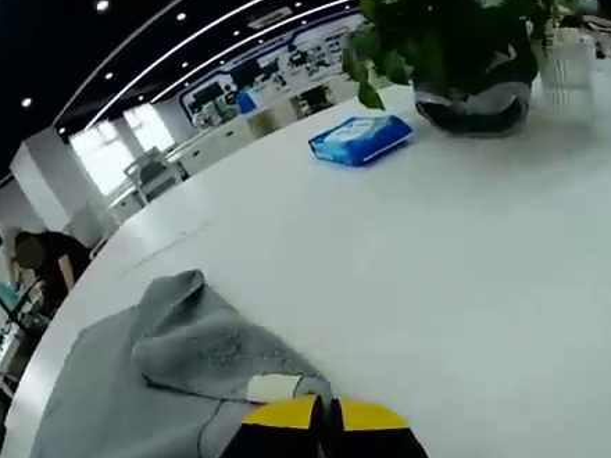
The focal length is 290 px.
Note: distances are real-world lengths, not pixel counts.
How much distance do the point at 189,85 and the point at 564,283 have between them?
743.5cm

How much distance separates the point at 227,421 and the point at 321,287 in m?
0.13

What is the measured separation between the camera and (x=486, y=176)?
0.26 metres

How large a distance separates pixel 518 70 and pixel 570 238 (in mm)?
231

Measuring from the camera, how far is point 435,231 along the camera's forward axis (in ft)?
0.76

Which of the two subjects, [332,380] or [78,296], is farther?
[78,296]

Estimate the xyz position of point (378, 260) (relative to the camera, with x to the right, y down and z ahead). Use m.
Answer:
(0.060, 0.025, 0.236)

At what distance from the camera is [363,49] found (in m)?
0.39

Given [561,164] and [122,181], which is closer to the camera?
[561,164]

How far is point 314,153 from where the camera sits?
517mm

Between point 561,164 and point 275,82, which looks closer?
point 561,164

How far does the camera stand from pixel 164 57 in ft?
13.73

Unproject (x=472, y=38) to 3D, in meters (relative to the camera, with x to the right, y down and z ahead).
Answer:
(0.175, -0.216, 0.232)

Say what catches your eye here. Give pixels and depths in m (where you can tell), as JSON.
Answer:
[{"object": "blue packet", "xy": [360, 139], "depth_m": 0.398}, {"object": "towel", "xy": [140, 383], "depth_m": 0.214}, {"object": "potted plant", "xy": [461, 9]}, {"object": "small white tag", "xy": [271, 386]}]

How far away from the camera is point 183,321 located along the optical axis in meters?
0.25

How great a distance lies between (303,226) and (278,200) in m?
0.12

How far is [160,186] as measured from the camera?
265.1 cm

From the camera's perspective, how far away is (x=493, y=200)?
0.742ft
